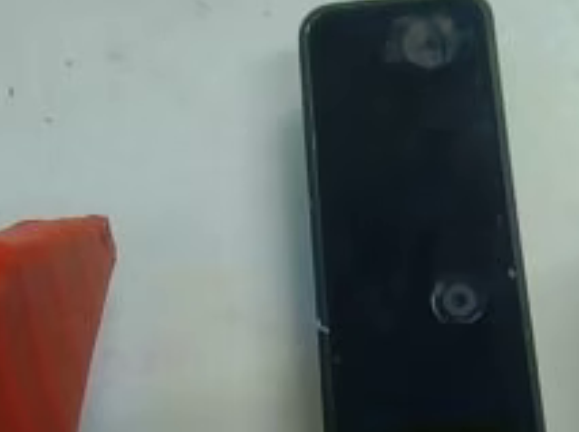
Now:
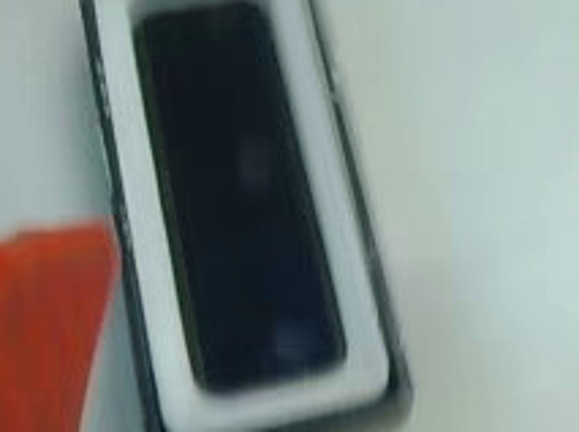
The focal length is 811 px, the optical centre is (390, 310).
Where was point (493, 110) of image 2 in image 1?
out of view
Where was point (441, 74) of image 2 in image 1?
out of view
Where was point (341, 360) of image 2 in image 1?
out of view
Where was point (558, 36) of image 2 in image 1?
out of view
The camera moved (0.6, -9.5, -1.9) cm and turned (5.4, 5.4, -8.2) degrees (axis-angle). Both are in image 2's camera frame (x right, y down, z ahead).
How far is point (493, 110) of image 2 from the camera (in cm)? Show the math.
Same point in image 1: out of view, so can't triangulate
Depth by eye ≈ 18.5 cm
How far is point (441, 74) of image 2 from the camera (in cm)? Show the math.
Same point in image 1: out of view, so can't triangulate
Depth by eye ≈ 18.7 cm
